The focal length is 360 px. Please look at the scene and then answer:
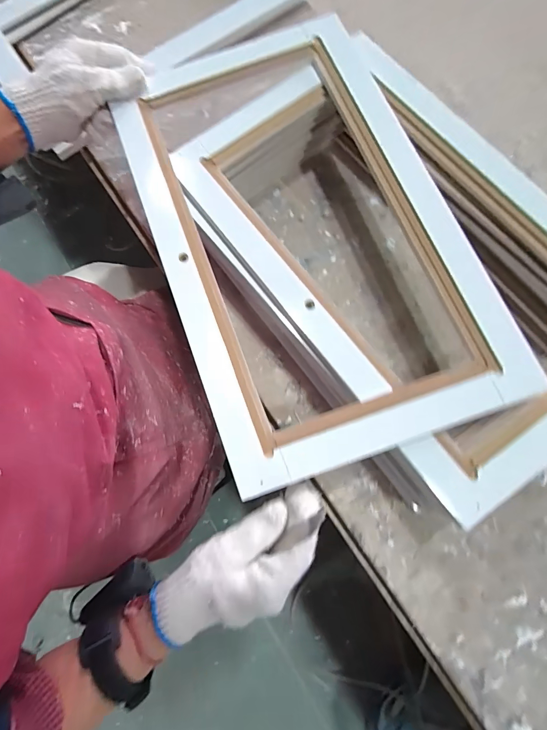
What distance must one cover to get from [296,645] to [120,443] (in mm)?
1068

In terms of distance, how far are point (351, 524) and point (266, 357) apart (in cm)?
18.9

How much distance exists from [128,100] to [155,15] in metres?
0.317

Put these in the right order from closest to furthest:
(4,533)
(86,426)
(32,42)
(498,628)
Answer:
(4,533) → (86,426) → (498,628) → (32,42)

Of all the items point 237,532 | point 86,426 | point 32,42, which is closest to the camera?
point 86,426

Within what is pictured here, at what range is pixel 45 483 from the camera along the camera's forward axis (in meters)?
0.165

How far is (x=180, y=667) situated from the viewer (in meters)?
1.065

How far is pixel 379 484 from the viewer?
15.34 inches

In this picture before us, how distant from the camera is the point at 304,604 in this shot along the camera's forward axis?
1.077 meters

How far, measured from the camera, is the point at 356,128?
1.184 feet

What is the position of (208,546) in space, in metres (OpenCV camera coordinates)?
(-0.053, 0.140, 0.276)

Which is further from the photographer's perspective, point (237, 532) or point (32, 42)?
point (32, 42)

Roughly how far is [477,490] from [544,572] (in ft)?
0.497

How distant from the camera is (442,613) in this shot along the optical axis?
1.187ft

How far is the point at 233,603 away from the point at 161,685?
3.933 feet

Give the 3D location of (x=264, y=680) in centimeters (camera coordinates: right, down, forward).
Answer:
(-3.6, 92.4, 107.1)

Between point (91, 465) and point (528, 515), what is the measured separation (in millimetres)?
404

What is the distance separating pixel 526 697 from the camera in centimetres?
34.9

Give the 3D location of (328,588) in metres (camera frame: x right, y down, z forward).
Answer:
(0.146, 0.639, 1.068)

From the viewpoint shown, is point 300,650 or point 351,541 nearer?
point 351,541

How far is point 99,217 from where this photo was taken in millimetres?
1277

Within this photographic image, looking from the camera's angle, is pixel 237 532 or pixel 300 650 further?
pixel 300 650

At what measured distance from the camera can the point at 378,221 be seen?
17.78 inches
